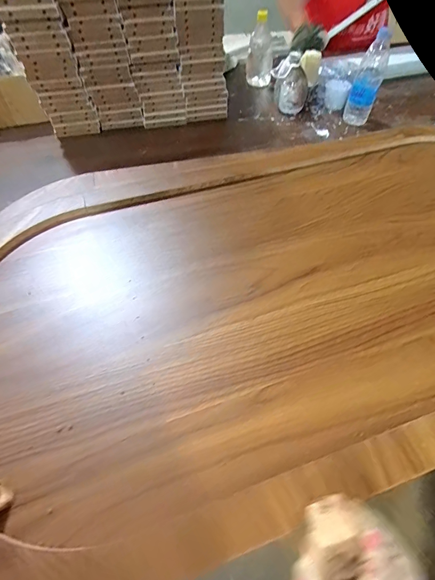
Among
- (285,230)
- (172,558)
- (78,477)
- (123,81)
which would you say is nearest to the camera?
(172,558)

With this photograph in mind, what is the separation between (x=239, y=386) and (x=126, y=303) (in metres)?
0.189

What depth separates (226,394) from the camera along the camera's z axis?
37.3 centimetres

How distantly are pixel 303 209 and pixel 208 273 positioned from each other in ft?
0.679

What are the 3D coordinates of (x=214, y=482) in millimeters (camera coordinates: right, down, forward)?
(-3, 187, 319)

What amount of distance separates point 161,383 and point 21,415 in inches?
6.11

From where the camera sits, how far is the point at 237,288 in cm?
45.6

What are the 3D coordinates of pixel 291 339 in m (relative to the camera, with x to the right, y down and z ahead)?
(0.093, 0.062, 0.411)

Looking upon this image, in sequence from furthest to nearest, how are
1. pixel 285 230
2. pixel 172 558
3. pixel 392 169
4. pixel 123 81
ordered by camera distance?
pixel 123 81
pixel 392 169
pixel 285 230
pixel 172 558

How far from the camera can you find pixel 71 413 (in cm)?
36.1

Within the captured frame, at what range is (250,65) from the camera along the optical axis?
0.957m

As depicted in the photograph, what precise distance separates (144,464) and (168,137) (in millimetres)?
760

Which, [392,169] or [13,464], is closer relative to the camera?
[13,464]

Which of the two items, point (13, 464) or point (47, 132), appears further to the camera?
point (47, 132)

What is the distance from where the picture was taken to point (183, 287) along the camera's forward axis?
460mm

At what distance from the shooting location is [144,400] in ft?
1.217

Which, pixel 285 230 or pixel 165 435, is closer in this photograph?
pixel 165 435

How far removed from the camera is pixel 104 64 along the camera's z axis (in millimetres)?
748

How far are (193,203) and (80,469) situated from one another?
41.4 centimetres

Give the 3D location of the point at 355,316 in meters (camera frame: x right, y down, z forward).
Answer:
(0.181, 0.035, 0.430)

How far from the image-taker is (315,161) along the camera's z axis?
0.626 metres

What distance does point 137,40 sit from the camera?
0.718 m

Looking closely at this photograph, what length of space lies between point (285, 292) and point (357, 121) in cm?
66.3
